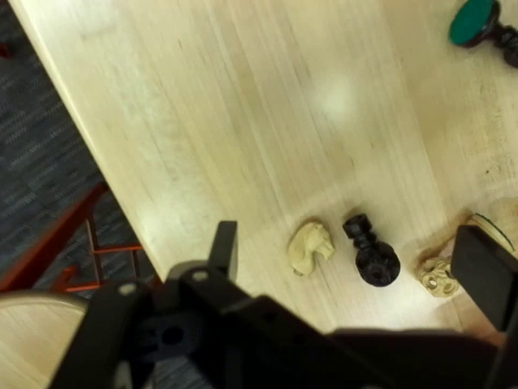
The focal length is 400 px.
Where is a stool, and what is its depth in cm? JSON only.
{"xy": [9, 346], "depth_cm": 59.7}
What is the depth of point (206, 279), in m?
0.112
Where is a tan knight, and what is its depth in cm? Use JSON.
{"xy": [310, 247], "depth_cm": 24.8}
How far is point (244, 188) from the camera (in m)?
0.243
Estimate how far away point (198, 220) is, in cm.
24.5
